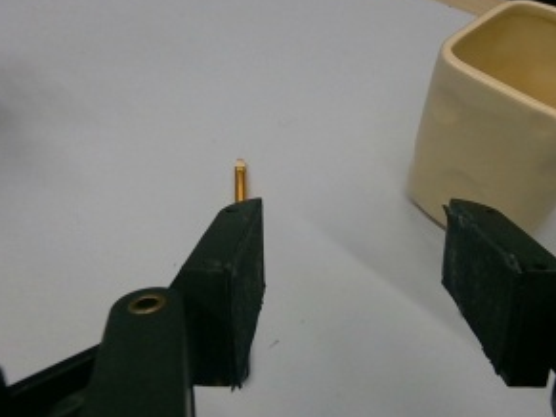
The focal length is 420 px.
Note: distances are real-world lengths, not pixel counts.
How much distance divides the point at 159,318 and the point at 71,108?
0.341m

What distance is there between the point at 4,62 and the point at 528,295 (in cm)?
46.7

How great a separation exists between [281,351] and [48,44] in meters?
0.373

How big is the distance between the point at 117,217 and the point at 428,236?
201mm

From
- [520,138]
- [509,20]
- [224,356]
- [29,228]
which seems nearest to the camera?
[224,356]

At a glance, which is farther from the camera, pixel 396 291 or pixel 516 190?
pixel 396 291

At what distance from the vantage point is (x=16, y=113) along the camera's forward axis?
1.166 feet

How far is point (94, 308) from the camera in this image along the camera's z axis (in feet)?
0.801

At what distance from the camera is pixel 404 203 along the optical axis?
0.270m

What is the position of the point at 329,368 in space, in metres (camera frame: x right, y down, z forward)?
(0.027, 0.082, 0.212)

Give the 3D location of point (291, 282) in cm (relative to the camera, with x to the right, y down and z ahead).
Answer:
(0.8, 4.3, 24.4)

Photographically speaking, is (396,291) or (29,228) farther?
(29,228)

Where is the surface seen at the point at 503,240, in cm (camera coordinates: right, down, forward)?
(4.3, 0.6, 7.5)

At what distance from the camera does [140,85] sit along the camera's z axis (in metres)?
0.369

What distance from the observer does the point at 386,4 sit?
0.432 m

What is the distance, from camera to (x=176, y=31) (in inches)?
16.52

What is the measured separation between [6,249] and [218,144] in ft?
0.491

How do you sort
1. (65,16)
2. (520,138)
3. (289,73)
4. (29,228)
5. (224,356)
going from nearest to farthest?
(224,356), (520,138), (29,228), (289,73), (65,16)

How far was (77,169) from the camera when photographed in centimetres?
31.2

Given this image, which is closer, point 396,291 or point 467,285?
point 467,285

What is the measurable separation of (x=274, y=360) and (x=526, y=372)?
6.35 inches

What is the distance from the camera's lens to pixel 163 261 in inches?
10.20

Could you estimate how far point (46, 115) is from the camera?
0.351 m
